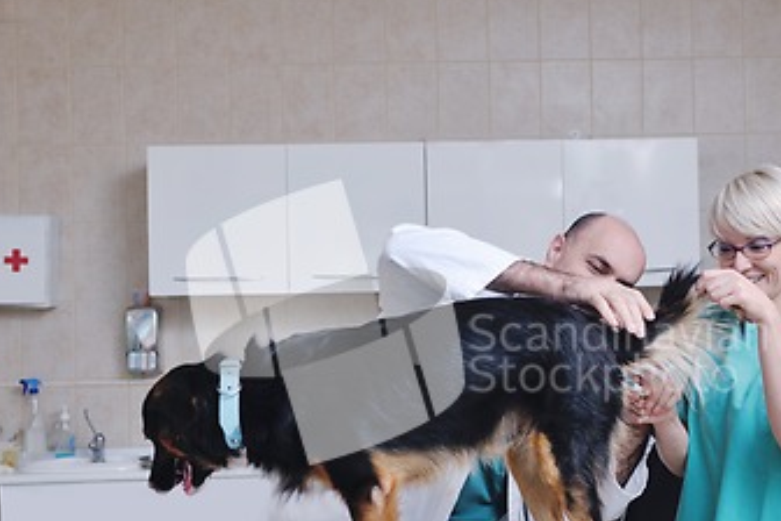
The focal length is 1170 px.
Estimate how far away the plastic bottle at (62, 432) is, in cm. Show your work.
Opposite edges: (63, 406), (63, 458)
Actual span ≈ 17.9 cm
Span in the image = 458 - 406 = 52 px
Distance = focal length * actual span / span in the image = 1170 * 17.9 / 52 = 402.8 cm
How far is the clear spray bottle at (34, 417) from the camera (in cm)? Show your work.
Opposite edges: (31, 377), (34, 460)
Actual span ≈ 28.2 cm
Span in the image = sqrt((34 - 31)^2 + (460 - 377)^2) = 83 px
Distance = focal length * actual span / span in the image = 1170 * 28.2 / 83 = 397.5 cm
